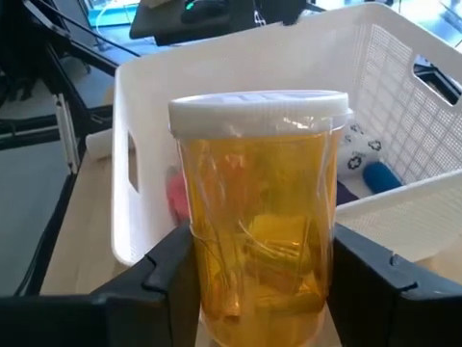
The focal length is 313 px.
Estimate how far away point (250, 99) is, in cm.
6.7
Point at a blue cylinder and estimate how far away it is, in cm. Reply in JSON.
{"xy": [381, 177], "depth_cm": 46.2}
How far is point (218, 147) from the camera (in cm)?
6.8
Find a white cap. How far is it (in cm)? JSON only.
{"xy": [260, 114], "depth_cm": 6.6}
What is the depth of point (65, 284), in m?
0.445
